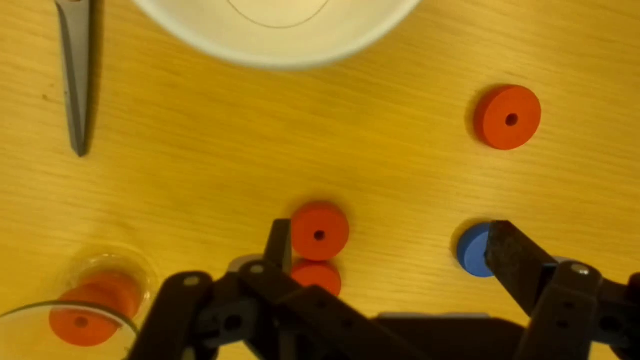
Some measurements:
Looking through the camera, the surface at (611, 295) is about eleven centimetres away.
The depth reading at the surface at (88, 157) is twenty centimetres.
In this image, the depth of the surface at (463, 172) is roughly twenty-three centimetres.
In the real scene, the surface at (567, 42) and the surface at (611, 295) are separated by sixteen centimetres, point to point.
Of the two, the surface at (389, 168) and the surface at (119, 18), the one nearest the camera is the surface at (119, 18).
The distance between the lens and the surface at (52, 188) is twenty-one centimetres.
